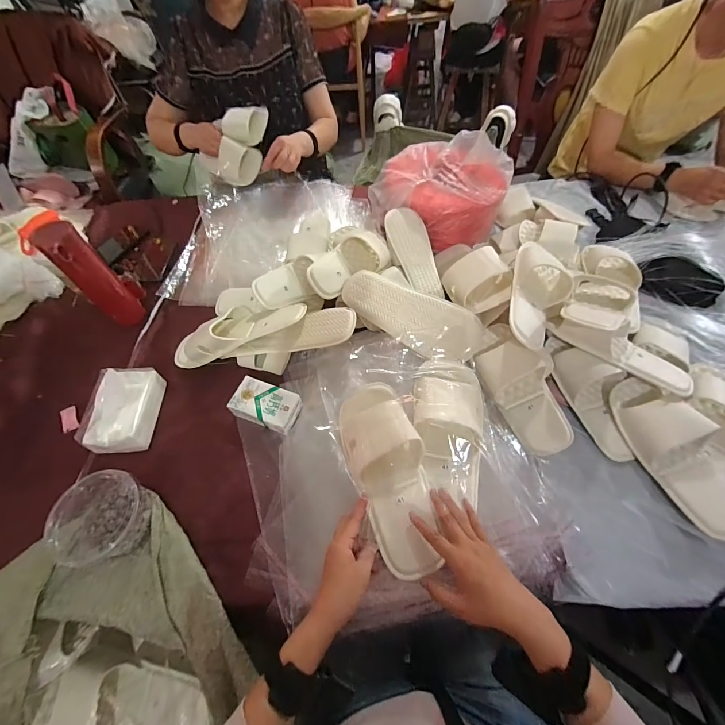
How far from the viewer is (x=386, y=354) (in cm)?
59.9

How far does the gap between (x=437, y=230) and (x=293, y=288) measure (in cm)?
34.8

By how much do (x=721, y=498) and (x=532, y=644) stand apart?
0.348 m

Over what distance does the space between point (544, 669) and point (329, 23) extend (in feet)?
7.931

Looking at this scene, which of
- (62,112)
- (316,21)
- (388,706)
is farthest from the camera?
(316,21)

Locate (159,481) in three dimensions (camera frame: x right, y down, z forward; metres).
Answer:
(-0.330, 0.194, 0.527)

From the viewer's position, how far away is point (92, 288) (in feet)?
2.014

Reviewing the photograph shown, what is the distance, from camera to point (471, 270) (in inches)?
24.20

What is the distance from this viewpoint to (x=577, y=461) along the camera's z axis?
507mm

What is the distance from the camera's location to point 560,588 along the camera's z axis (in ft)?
1.442

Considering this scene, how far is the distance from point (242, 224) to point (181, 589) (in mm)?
769

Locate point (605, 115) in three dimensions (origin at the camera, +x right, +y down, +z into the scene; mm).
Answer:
(626, -638, 835)

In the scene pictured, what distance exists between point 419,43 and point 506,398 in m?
2.438

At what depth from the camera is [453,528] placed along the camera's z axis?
1.359ft

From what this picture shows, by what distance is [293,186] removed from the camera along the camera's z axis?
0.897m

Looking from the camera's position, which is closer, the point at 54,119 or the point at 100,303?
the point at 100,303

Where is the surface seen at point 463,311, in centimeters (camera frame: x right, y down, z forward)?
(18.3, -9.2, 58.7)

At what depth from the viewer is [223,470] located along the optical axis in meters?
0.535

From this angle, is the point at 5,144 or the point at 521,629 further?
the point at 5,144

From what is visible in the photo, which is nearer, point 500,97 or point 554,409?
point 554,409

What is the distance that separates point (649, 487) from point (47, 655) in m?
0.901

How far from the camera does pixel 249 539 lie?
1.567 ft

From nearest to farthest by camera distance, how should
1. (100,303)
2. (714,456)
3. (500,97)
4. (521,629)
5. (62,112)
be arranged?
(521,629) < (714,456) < (100,303) < (62,112) < (500,97)
